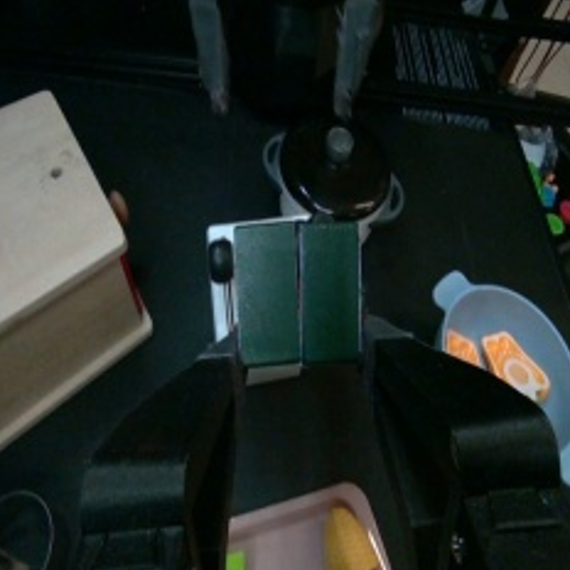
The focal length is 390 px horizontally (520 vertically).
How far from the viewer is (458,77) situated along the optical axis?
542mm

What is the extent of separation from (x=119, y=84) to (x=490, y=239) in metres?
0.45

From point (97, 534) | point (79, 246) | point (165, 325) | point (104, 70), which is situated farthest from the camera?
point (104, 70)

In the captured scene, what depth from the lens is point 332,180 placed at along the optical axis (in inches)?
13.69

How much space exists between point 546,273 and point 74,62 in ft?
1.87

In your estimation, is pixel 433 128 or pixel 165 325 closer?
pixel 165 325

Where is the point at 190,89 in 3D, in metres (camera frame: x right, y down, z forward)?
(-0.115, -0.179, 0.468)

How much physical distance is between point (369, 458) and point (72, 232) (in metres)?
0.25

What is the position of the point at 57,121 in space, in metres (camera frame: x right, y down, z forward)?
(-0.173, -0.093, 0.292)

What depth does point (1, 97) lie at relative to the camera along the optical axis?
0.44 metres

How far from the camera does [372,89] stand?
1.608ft

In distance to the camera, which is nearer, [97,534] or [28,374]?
[97,534]

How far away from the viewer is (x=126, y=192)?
39.5cm

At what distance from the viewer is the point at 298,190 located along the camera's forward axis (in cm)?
34.6

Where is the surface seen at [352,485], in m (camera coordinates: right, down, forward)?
(0.051, 0.113, 0.290)

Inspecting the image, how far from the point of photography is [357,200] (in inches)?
13.53

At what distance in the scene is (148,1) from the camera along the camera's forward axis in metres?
0.54

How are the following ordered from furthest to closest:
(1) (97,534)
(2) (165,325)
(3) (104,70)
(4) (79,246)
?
(3) (104,70) → (2) (165,325) → (4) (79,246) → (1) (97,534)

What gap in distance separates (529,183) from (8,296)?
1.709 feet

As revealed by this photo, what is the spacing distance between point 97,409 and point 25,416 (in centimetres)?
4.7

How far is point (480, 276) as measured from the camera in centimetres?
39.1

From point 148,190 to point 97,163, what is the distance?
6.3 centimetres

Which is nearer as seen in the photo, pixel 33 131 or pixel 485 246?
pixel 33 131
